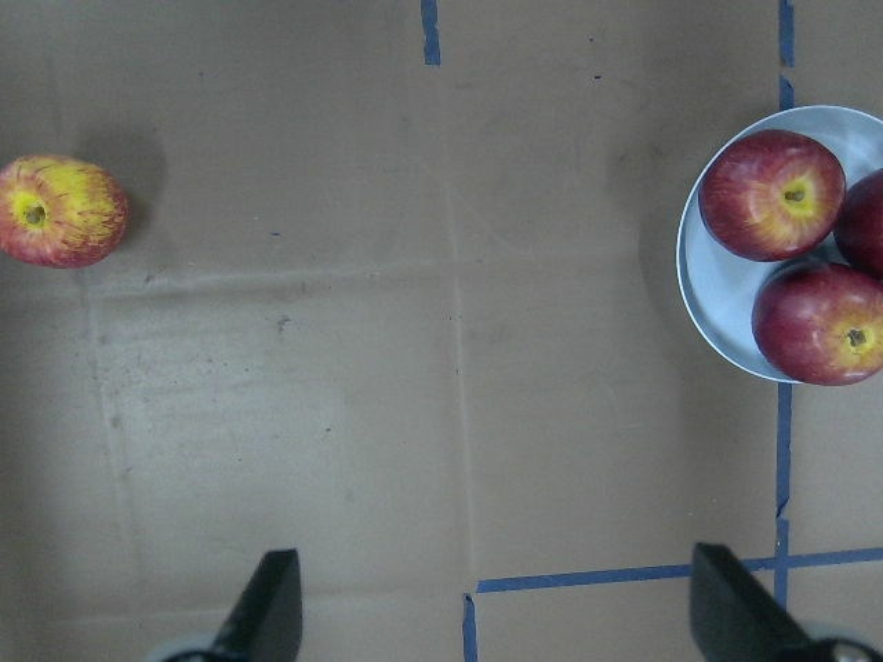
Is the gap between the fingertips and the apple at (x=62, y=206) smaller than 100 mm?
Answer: No
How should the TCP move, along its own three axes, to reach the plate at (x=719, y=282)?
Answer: Right: 177 mm, up: 66 mm, forward: 287 mm
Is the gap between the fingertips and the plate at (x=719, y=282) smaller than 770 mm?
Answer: Yes
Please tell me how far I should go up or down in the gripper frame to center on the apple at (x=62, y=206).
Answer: Up: 111 mm
